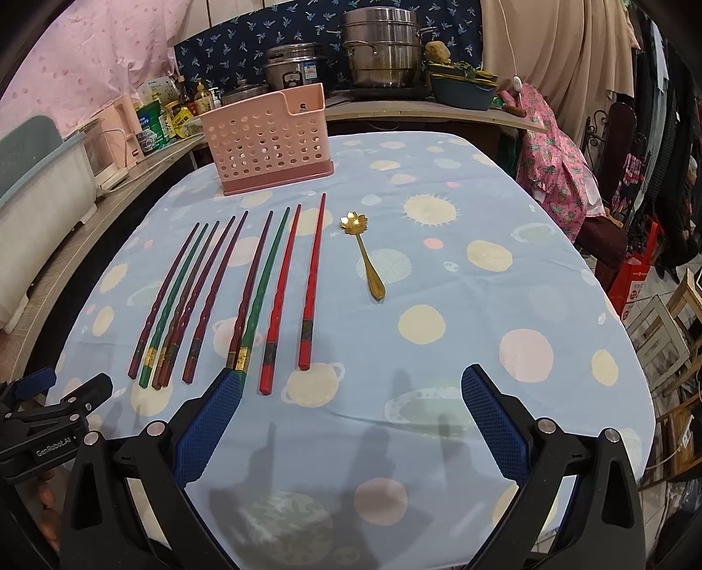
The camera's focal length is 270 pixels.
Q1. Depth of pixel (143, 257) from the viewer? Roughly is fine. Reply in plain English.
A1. The range from the camera to pixel (143, 257) is 31 cm.

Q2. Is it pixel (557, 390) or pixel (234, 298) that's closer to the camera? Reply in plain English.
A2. Checking pixel (557, 390) against pixel (234, 298), the one with less depth is pixel (557, 390).

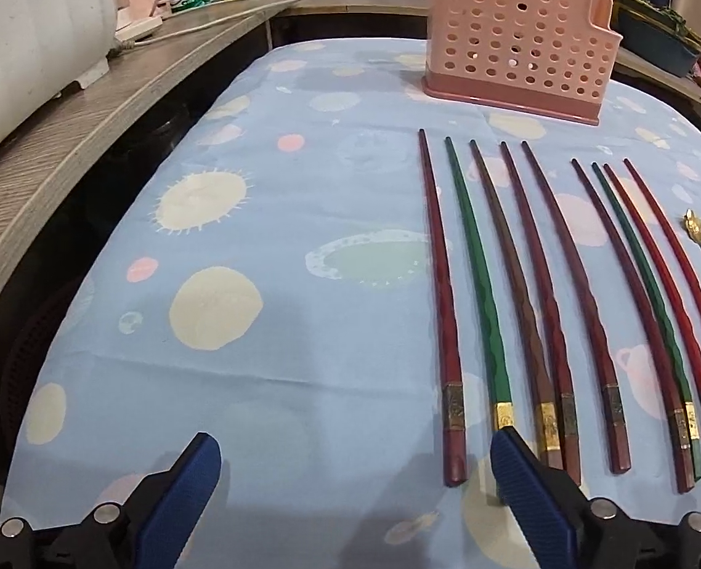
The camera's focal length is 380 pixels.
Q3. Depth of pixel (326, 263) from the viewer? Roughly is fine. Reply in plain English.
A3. The range from the camera to pixel (326, 263) is 19 cm.

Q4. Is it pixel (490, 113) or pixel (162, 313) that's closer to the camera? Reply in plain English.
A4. Checking pixel (490, 113) against pixel (162, 313), the one with less depth is pixel (162, 313).

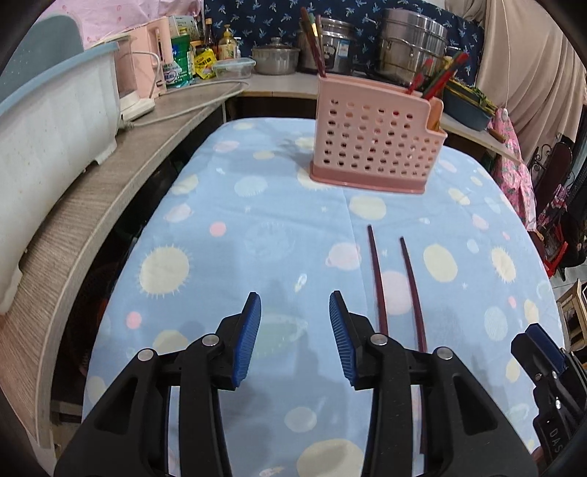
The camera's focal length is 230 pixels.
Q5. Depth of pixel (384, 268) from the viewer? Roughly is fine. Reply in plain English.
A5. The range from the camera to pixel (384, 268) is 22 cm.

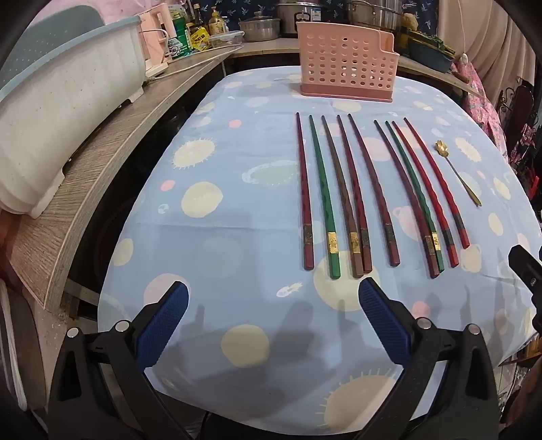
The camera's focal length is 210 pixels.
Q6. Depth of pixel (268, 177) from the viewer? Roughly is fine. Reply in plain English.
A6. The range from the camera to pixel (268, 177) is 22 cm.

